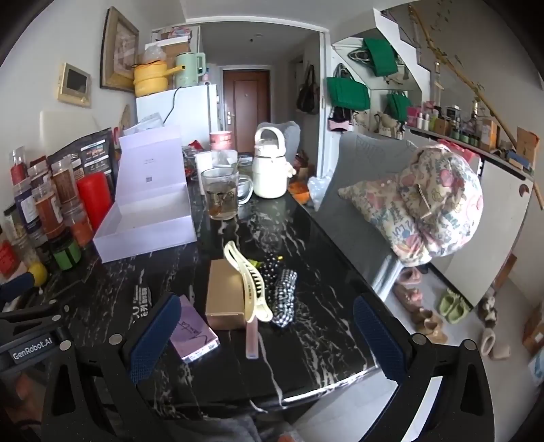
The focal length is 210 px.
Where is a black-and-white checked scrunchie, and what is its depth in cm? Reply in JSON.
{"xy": [282, 306], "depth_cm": 23.8}
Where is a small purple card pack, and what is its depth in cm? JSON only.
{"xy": [191, 338], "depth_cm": 20.9}
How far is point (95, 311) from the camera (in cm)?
23.5
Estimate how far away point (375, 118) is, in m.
1.954
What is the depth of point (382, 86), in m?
1.744
